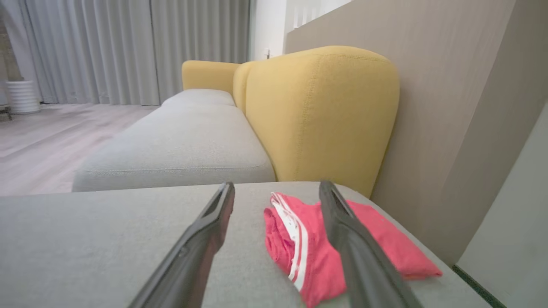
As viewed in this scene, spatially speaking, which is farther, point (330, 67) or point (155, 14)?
point (155, 14)

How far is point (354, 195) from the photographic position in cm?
46.6

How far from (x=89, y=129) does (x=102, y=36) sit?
1.88m

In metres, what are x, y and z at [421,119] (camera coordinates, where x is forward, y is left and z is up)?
(0.544, -0.386, 0.135)

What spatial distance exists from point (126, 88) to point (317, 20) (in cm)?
334.9

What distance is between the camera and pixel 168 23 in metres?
3.01

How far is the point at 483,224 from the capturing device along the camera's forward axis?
0.63 m

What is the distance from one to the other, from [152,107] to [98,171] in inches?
128.69

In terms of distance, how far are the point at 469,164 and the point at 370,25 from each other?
559 mm

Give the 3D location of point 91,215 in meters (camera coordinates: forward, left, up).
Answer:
(0.300, 0.267, -0.065)

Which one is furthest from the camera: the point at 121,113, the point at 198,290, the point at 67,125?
the point at 121,113

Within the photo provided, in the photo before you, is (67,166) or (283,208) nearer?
(283,208)

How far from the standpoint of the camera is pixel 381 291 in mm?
57

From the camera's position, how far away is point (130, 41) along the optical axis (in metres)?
2.99

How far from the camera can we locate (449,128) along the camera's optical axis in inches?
18.91

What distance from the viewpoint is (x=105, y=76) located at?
309.7 centimetres

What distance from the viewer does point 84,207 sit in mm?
321

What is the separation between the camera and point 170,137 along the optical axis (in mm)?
705

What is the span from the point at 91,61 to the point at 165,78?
1.02m

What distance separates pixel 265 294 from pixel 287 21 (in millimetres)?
1891

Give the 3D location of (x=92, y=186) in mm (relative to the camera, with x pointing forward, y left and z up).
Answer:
(527, 464, -40)

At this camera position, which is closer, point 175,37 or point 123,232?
point 123,232

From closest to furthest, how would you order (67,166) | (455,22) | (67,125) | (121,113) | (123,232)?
(123,232)
(455,22)
(67,166)
(67,125)
(121,113)
